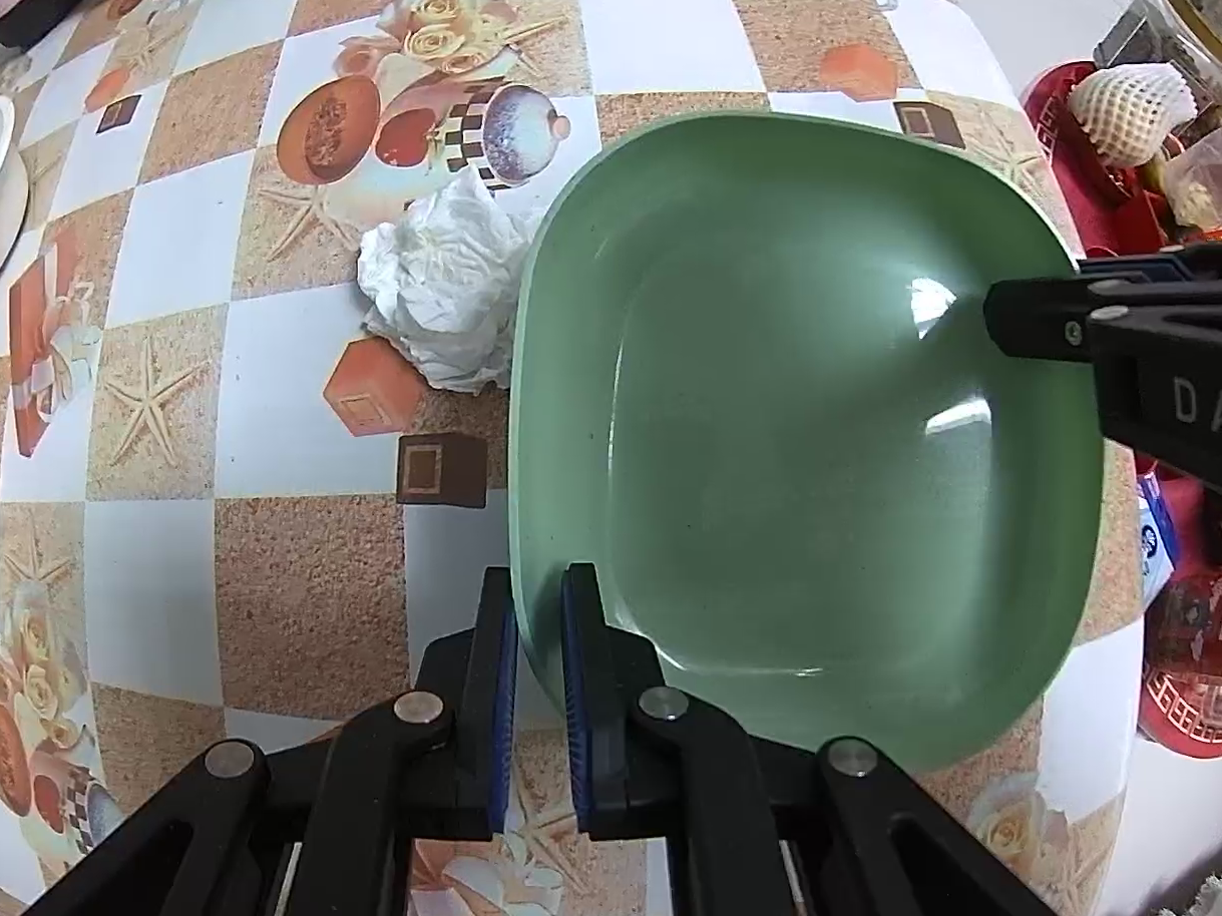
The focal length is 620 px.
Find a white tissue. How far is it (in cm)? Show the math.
Position in the image: (441, 274)
Endpoints: (425, 378), (457, 175)
Size in pixels = sqrt((457 - 425)^2 + (378 - 175)^2) = 206 px
Actual size: about 5.7 cm
Distance from the camera = focal length * actual size / size in pixels = 620 * 5.7 / 206 = 17.2 cm
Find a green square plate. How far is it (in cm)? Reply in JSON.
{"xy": [842, 509], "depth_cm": 12.6}
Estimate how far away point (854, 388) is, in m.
0.13
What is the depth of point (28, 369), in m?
0.19
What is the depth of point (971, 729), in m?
0.11
